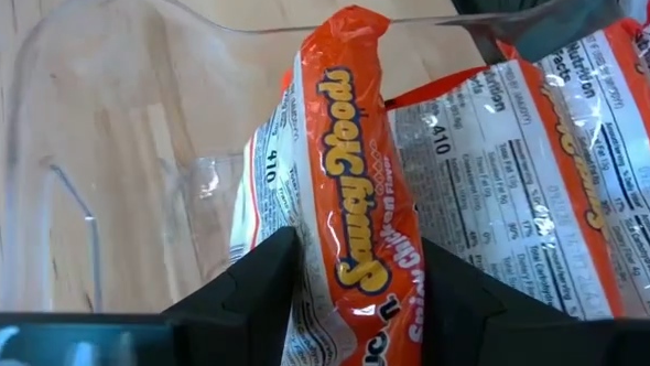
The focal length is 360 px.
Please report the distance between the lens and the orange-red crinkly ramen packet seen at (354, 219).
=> 77 mm
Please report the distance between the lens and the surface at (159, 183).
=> 191 mm
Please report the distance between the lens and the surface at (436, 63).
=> 261 mm
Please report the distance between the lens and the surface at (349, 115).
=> 84 mm
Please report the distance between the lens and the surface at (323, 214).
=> 79 mm
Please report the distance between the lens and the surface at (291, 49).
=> 240 mm
